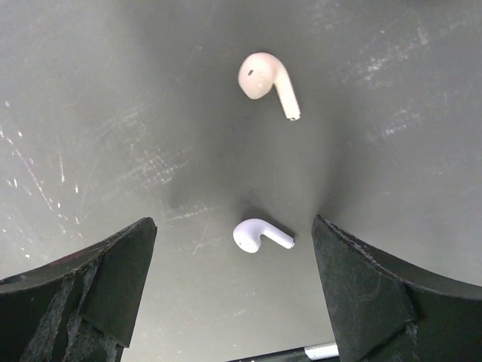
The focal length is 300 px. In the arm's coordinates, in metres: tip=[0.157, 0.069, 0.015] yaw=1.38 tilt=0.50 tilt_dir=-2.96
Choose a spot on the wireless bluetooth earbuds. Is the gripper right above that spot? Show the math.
Wireless bluetooth earbuds: pixel (247, 234)
Where the gripper would land: (236, 215)
Offset right in the image ≈ 0.007 m
Offset up in the image ≈ -0.006 m
Image right, in the arm's axes = (cos(yaw), sin(yaw)) = (cos(1.38), sin(1.38)) = (0.190, 0.982)
Image up, in the arm's axes = (-sin(yaw), cos(yaw)) = (-0.982, 0.190)
Move = offset right * image right + offset up * image up = 0.007 * (0.190, 0.982) + (-0.006) * (-0.982, 0.190) = (0.007, 0.006) m
Goal = tip + move = (0.157, 0.069) + (0.007, 0.006) = (0.164, 0.075) m
Distance to move = sqrt(0.007^2 + 0.006^2) = 0.009 m
Lined up (within 0.02 m)? 0.009 < 0.02, so yes
